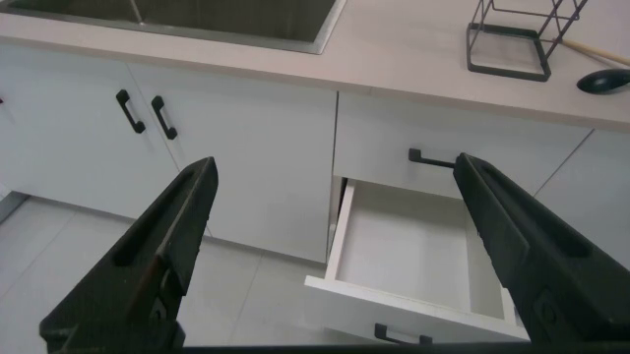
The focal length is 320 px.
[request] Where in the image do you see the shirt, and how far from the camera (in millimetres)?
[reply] no shirt in this image
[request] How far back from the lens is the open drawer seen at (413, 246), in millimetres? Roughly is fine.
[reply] 796
